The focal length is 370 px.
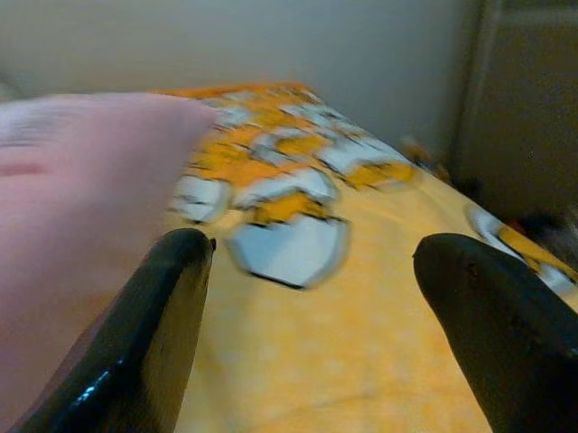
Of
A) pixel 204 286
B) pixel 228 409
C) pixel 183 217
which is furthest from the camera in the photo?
pixel 183 217

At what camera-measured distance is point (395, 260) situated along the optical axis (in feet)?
1.131

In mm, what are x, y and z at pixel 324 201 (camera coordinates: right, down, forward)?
(42, -15, 457)

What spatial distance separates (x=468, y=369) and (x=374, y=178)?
449 mm

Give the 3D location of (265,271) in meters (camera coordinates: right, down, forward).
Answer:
(-0.024, 0.056, 0.348)

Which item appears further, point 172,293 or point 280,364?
point 280,364

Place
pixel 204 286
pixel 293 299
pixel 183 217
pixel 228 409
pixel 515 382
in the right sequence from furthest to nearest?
pixel 183 217, pixel 293 299, pixel 228 409, pixel 204 286, pixel 515 382

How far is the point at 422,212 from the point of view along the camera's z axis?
16.52 inches

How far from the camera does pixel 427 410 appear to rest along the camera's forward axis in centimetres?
22.2

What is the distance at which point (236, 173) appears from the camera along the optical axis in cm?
56.6

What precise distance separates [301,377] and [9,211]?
20.2 centimetres

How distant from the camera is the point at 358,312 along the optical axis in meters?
0.292

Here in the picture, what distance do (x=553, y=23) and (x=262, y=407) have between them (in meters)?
1.140

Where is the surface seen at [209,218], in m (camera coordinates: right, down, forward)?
(-0.103, 0.007, 0.455)

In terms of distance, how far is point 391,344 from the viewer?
0.865ft

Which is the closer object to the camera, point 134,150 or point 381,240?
point 134,150

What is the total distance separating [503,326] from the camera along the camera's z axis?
69mm

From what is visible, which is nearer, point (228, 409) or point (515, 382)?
point (515, 382)

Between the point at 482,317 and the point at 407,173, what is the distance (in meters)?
0.474

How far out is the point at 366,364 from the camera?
9.89 inches

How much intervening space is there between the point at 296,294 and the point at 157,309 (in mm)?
259

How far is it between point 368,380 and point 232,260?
0.597ft

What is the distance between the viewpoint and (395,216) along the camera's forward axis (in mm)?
417
